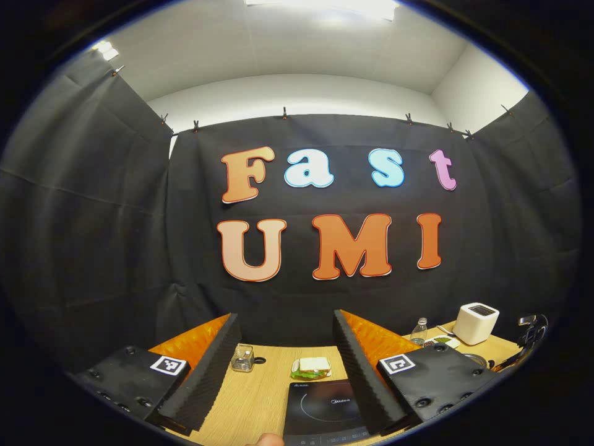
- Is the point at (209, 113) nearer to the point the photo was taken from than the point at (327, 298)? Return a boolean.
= false
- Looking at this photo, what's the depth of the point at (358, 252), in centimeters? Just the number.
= 78.2
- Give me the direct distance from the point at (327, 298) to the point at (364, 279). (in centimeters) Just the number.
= 18.3
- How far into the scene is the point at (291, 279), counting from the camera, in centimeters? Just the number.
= 79.0
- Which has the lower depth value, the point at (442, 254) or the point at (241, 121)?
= point at (442, 254)
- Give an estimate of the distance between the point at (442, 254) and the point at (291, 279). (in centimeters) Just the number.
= 74.3
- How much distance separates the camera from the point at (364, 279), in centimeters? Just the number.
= 77.0
